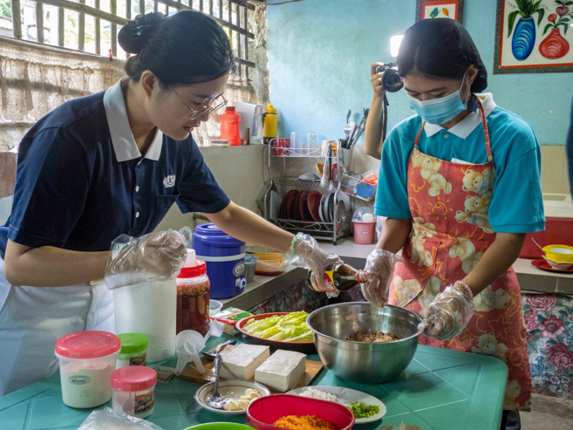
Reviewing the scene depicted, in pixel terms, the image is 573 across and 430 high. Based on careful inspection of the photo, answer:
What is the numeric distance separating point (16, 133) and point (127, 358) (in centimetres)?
132

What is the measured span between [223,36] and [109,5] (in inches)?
63.2

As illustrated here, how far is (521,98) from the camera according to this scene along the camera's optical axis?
3282 millimetres

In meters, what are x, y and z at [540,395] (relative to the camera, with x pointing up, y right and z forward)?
(-1.13, 1.58, 3.03)

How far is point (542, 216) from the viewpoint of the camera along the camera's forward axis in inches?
60.3

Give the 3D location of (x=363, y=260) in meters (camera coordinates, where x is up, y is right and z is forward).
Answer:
(-0.28, 0.48, 3.04)

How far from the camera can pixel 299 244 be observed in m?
1.72

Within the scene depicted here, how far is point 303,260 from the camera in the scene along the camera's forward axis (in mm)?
1714

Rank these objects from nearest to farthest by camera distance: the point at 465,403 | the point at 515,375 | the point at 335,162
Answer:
the point at 465,403
the point at 515,375
the point at 335,162

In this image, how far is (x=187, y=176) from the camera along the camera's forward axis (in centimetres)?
174

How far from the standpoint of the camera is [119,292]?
133cm

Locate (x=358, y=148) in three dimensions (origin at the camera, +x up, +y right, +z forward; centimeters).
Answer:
(50, 54, 370)

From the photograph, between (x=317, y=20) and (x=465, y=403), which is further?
(x=317, y=20)

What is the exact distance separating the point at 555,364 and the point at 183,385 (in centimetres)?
239

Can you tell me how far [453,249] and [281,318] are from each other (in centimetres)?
64

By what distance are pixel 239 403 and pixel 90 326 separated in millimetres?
606

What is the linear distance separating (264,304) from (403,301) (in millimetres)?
1120

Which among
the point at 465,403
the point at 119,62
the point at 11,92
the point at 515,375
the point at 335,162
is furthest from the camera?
the point at 335,162

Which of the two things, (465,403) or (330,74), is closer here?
(465,403)

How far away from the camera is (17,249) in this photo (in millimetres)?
1194

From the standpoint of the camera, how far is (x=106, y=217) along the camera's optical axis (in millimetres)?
1386

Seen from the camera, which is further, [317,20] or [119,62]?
[317,20]

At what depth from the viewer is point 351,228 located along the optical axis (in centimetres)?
380
